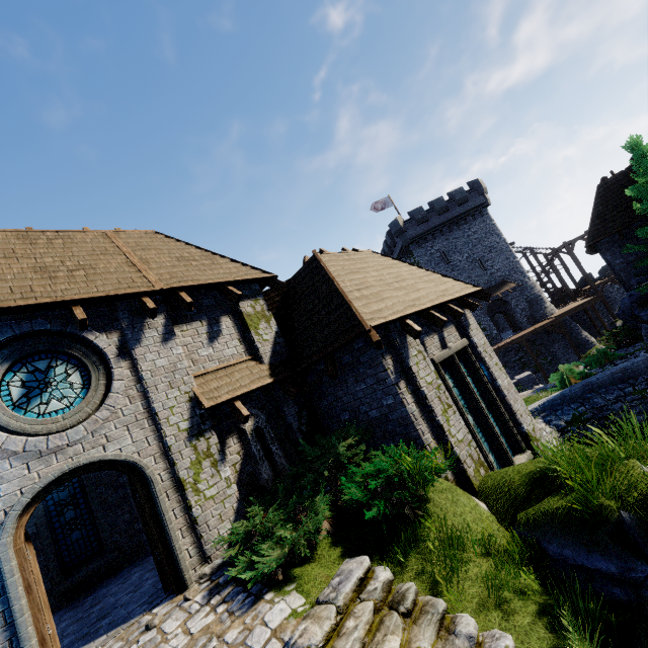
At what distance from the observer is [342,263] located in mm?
10266

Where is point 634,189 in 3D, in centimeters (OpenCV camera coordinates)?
(1588, -686, 1658)

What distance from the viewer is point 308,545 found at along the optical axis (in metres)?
5.64

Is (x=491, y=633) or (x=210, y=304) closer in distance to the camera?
(x=491, y=633)

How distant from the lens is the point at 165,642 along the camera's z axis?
470cm

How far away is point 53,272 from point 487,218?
39785 millimetres

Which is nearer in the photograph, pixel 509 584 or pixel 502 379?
pixel 509 584

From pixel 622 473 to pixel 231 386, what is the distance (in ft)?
23.8

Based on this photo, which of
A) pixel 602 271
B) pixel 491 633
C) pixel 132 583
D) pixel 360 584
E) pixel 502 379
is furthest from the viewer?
pixel 602 271

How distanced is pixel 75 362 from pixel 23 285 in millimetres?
1832

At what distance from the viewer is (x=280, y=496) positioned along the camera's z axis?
6352 mm

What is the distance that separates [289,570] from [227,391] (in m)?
3.86

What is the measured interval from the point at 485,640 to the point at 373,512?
6.42ft

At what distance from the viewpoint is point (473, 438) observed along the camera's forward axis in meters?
8.36

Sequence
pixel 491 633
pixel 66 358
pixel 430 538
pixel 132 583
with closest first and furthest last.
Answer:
pixel 491 633 → pixel 430 538 → pixel 66 358 → pixel 132 583

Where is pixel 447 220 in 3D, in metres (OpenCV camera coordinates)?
(13.79, -11.63, 36.31)

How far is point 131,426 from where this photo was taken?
651cm

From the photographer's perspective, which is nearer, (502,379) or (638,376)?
(502,379)

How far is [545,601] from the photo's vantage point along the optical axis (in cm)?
446

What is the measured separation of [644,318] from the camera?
16828 mm

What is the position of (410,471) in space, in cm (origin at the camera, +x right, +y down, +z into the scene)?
(153, 261, 573)

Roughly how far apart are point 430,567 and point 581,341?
121ft

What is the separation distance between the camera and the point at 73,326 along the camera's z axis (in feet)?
21.7
